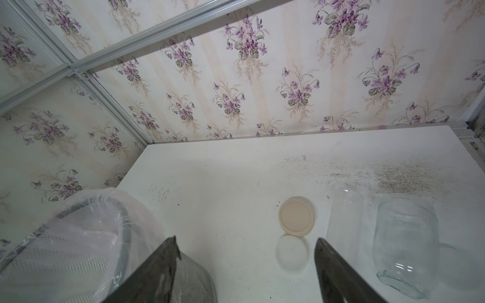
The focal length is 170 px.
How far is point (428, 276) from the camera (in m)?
0.283
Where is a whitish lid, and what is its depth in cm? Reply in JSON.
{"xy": [291, 253], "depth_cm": 36.6}
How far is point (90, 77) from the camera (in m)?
0.656
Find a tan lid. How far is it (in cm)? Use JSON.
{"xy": [296, 216], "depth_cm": 40.4}
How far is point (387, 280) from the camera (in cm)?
29.4
